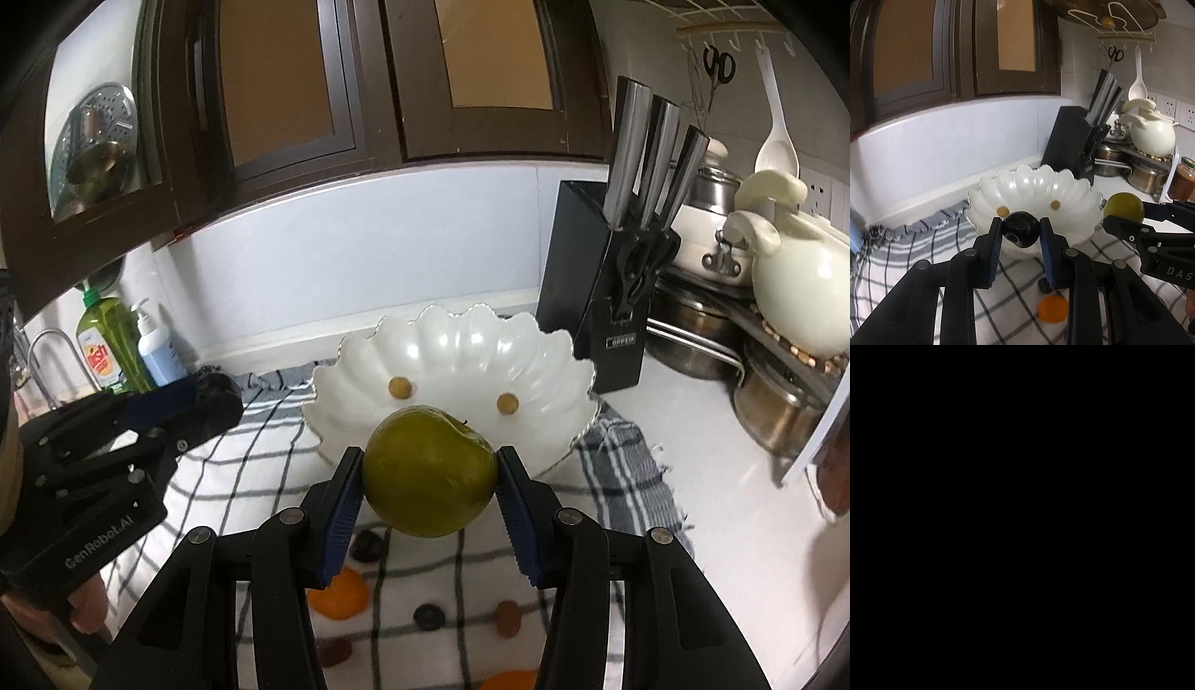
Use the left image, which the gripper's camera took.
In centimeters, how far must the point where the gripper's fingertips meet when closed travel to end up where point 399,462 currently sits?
3.0

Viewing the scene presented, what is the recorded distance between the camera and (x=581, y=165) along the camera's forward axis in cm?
39.7

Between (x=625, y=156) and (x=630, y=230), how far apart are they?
70 mm

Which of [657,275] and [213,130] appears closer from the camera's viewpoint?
[657,275]

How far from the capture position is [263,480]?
0.306 meters

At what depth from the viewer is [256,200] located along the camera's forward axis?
1.348 feet

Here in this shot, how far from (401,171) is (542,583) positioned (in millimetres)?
464

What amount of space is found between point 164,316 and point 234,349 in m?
0.155

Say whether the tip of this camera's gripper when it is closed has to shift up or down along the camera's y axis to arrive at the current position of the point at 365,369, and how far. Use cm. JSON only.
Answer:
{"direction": "up", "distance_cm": 3.2}

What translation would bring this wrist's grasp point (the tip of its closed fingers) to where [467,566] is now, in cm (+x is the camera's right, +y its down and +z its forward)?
(2.8, 11.8, 8.8)

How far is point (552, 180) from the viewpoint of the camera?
385mm

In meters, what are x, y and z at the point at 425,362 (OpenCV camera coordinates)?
(-0.006, -0.004, 0.417)

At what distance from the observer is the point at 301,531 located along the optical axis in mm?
71

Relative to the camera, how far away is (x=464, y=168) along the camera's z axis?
373 millimetres

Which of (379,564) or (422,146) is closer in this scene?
(379,564)

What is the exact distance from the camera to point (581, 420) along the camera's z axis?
25.1cm

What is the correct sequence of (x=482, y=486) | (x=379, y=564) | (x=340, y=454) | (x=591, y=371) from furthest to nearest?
(x=591, y=371)
(x=340, y=454)
(x=379, y=564)
(x=482, y=486)

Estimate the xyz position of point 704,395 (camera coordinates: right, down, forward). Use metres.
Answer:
(0.358, 0.039, 0.316)

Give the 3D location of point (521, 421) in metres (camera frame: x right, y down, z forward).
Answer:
(0.094, 0.058, 0.326)

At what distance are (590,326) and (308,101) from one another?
1.844 feet

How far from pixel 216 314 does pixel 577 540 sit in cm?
54.2

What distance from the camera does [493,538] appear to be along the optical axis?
0.233 meters

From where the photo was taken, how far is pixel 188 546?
56mm

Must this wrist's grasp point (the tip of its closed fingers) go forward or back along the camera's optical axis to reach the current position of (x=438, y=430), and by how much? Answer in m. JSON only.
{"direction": "back", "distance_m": 0.022}

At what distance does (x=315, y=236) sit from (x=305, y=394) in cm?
21.4

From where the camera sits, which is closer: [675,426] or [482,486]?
[482,486]

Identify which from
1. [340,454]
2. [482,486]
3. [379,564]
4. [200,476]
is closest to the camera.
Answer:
[482,486]
